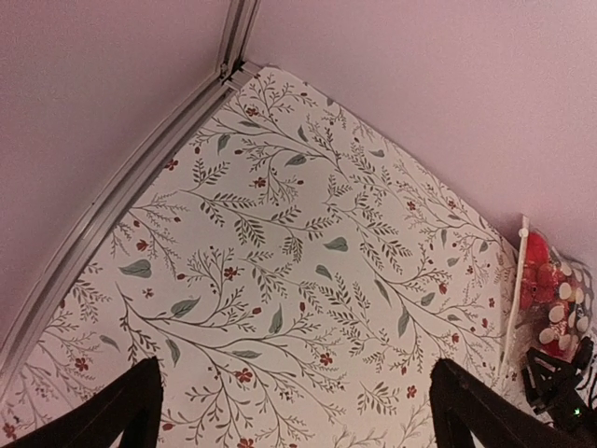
What's nearer the camera in this picture, the surface at (514, 206) or the surface at (340, 323)? It's the surface at (340, 323).
Work out whether the surface at (323, 387) or the surface at (159, 117) is the more distant one. The surface at (159, 117), I'd say.
Tell me how far it is between the surface at (522, 264) and the surface at (340, 323). No need to be exact. Roughly 34 centimeters.
Does the surface at (522, 264) lie beyond 30 centimeters of the camera? (Y/N) Y
does the surface at (550, 77) sit closer to the lens than the surface at (412, 128) does
(Y/N) Y
